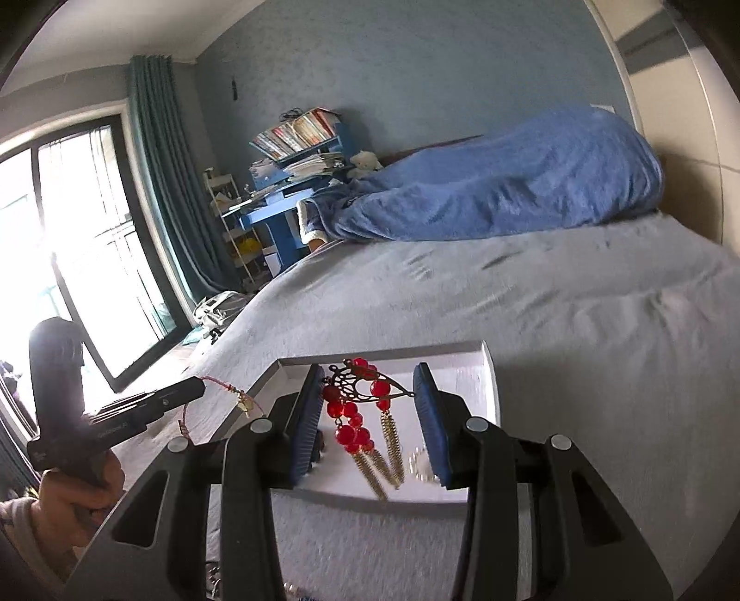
In this photo, of point 132,364 and point 344,196, the more distant one is point 132,364.
Taking depth into account, point 538,212 and point 303,204 are 85.4 cm apart.
The direct distance between point 257,372 and point 441,537 works out to 38.3 cm.
Between point 516,240 and point 441,537, the nearer to the camera turns out to be point 441,537.
Looking through the camera, point 303,204 is about 106.7 cm away.
Point 538,212 appears at a camera distance of 71.7 cm.
The 3D distance between point 344,196 and point 132,364 comes to 184.4 cm.
